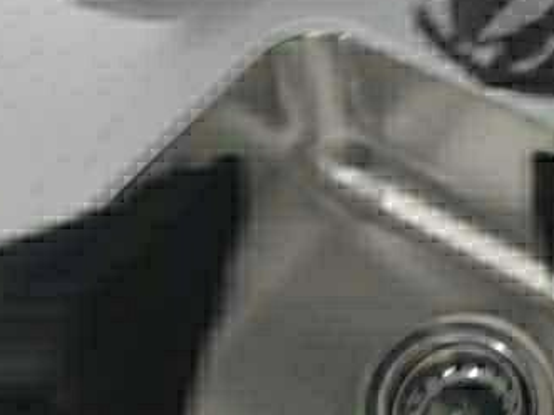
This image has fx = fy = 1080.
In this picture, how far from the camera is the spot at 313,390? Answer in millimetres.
603 millimetres
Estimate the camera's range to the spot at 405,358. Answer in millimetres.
599 millimetres
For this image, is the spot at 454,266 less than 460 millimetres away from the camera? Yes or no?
no
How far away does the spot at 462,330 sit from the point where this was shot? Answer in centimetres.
59.2 centimetres
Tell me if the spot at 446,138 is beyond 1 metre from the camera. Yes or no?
no
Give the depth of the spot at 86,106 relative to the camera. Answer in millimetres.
576 millimetres
